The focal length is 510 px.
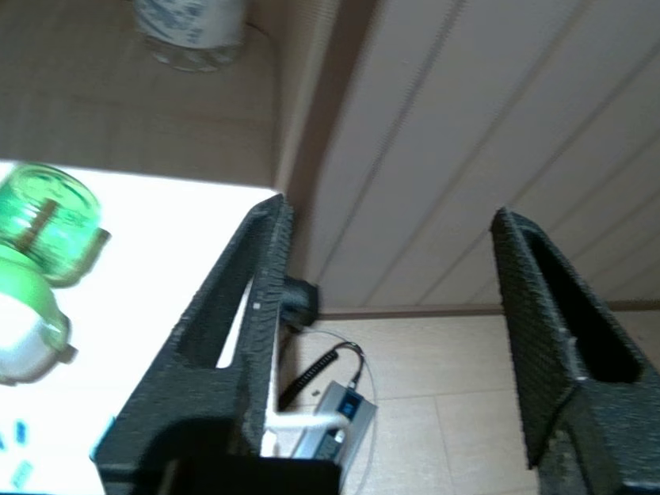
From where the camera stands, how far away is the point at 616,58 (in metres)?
0.462

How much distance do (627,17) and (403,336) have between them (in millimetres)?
804

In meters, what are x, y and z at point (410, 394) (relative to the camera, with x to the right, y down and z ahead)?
(0.165, 0.301, 1.055)

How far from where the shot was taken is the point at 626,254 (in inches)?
32.64

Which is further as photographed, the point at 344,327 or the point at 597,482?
the point at 344,327

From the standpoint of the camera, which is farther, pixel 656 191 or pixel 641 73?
pixel 656 191

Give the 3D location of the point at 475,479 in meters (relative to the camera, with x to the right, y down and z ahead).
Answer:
(0.284, 0.452, 0.995)

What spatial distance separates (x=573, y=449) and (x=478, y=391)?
1.084 m

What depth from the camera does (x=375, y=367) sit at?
1.072 m

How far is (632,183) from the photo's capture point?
0.648 metres

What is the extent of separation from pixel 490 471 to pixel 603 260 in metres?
0.472

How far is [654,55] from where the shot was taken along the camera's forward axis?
1.533 feet

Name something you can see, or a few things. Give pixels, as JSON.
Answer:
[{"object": "small grey box", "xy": [358, 427]}]

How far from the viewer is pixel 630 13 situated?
419mm

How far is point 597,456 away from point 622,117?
57.3 centimetres

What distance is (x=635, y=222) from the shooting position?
73.4cm

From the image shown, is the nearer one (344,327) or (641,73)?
(641,73)

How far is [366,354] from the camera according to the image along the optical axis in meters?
1.082
